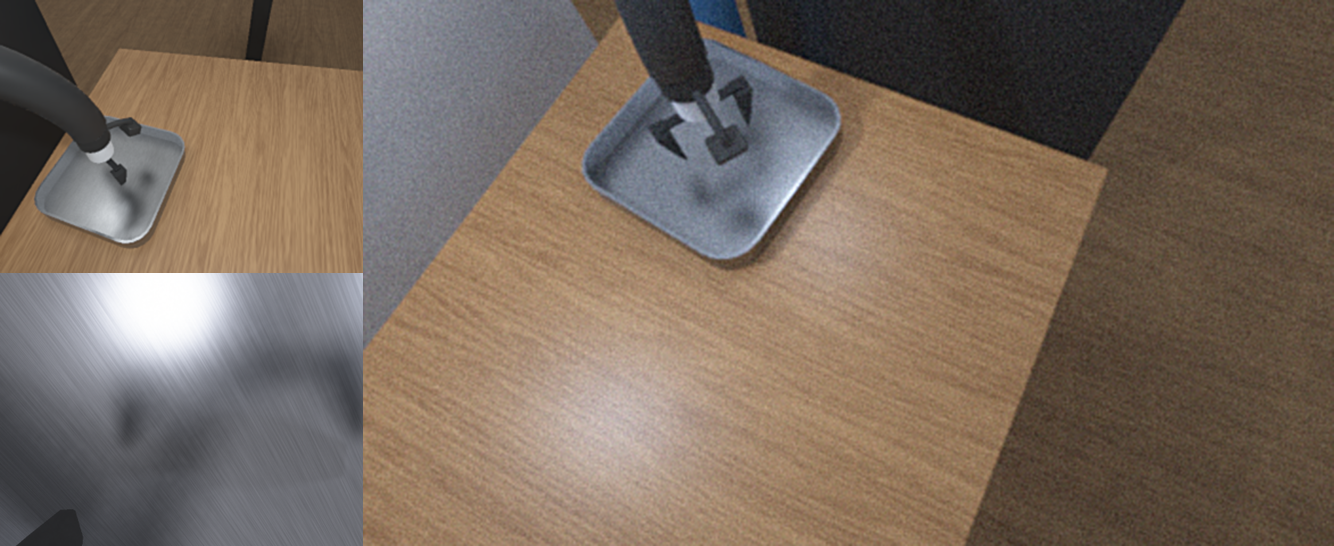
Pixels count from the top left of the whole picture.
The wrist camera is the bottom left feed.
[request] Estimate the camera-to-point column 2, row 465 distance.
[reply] approx. 5.9 inches
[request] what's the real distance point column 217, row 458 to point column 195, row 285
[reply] approx. 2.5 inches
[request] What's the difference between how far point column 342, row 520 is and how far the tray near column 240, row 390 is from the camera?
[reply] approx. 0.8 inches
